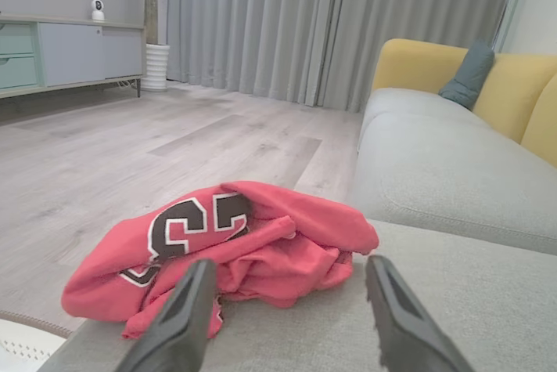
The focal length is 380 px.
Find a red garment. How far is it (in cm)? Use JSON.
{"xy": [278, 236], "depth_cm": 28.7}
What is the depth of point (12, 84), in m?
1.84
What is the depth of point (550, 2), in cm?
228.4
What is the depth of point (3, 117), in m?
2.01
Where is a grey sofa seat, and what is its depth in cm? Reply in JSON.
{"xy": [449, 178], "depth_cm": 78.4}
